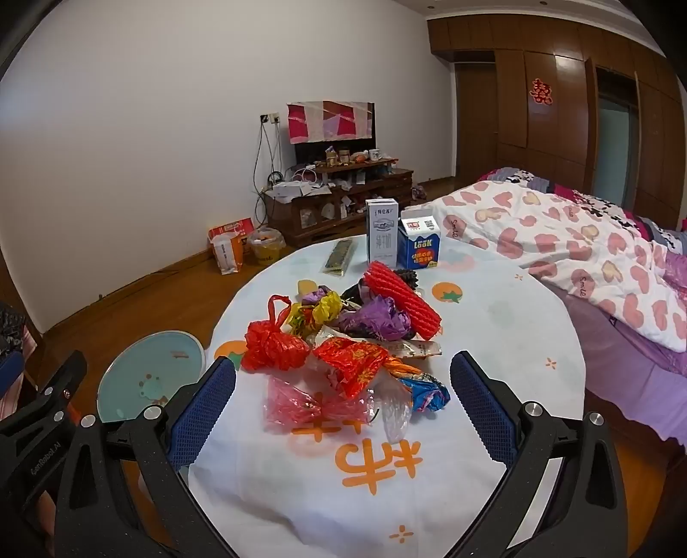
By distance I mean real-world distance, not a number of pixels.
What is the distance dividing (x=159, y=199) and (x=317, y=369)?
1.987 metres

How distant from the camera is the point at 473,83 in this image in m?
2.821

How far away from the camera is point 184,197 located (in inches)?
67.57

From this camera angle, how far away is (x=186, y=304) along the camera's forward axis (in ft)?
4.953

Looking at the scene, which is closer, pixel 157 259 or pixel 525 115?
pixel 157 259

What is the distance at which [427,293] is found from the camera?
43.3cm

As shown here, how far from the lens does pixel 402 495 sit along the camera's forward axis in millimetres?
168

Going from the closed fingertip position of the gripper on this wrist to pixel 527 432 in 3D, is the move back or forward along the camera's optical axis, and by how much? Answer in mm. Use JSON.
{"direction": "back", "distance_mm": 75}

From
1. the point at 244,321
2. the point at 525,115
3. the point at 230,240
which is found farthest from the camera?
the point at 525,115

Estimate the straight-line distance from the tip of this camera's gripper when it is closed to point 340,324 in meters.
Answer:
0.190

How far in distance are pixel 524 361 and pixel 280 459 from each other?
317mm

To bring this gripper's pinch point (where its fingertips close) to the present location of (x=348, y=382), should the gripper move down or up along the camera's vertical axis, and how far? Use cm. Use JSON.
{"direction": "down", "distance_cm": 5.2}

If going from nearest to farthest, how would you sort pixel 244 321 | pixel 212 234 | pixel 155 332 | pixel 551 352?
pixel 551 352, pixel 244 321, pixel 155 332, pixel 212 234

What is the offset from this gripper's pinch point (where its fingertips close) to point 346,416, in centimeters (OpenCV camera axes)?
(0.5, 9.0, 9.7)

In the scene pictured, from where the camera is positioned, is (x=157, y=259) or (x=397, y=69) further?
(x=397, y=69)

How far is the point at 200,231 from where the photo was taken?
6.284 ft

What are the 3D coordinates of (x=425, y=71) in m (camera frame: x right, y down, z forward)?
(1.201, -2.942, 2.682)

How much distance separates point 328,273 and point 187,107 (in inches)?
75.42

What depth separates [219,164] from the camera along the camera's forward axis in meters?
1.782

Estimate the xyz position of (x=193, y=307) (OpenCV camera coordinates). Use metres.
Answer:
(-0.909, 0.163, 1.472)

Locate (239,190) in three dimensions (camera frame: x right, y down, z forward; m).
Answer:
(-0.821, -0.752, 1.992)

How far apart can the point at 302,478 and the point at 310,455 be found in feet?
0.087

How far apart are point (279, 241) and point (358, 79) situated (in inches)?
78.13

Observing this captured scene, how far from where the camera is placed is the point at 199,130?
1557 mm

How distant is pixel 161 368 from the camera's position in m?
0.406

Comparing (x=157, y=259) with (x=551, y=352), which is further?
(x=157, y=259)

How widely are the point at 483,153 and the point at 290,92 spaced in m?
2.987
